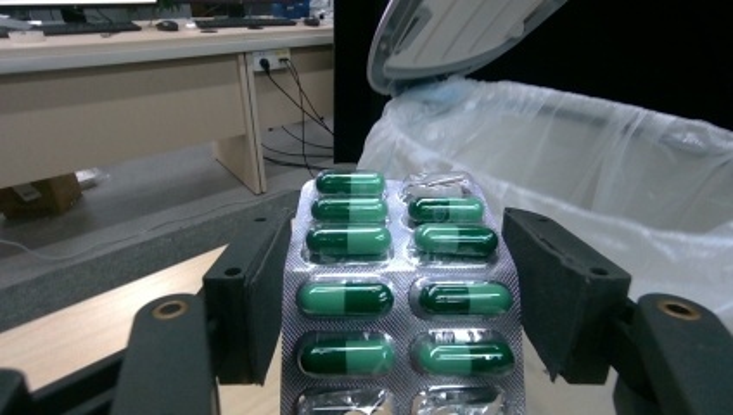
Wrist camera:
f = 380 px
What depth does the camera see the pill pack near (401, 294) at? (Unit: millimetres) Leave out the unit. 86
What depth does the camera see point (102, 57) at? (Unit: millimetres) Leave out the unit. 1158
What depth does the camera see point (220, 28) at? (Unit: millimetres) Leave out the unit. 1477
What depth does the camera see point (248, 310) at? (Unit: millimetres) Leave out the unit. 67
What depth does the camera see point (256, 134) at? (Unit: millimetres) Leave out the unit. 1612
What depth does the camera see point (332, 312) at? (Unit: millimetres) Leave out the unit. 82
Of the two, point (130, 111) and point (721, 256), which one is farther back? point (130, 111)
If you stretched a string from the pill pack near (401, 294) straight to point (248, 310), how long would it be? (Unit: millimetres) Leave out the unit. 35
